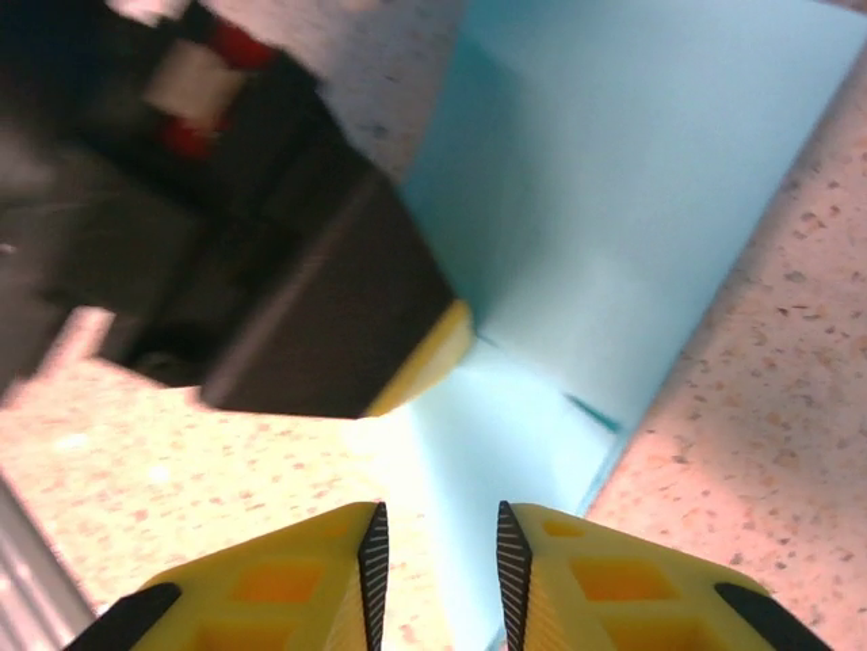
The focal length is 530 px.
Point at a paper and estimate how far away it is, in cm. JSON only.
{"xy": [610, 205], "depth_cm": 13.7}
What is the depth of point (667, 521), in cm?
13.4
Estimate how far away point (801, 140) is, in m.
0.12
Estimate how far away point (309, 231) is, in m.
0.10
